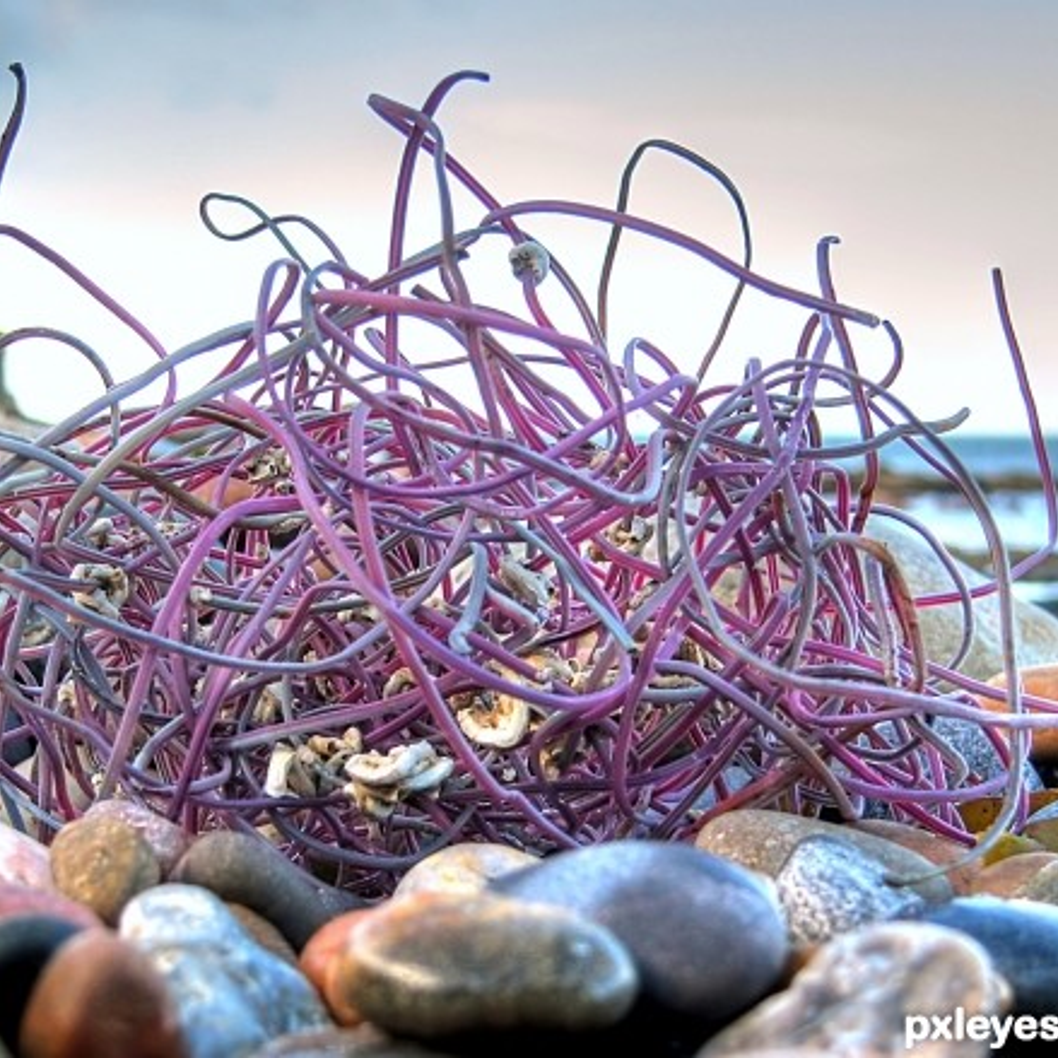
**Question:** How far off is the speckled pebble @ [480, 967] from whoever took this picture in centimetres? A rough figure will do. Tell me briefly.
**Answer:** That's 57 cm.

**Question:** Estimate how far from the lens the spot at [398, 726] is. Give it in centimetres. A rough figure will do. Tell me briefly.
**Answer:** Approximately 83 cm.

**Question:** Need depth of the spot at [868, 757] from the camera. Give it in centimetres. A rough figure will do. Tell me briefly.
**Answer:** 92 cm.

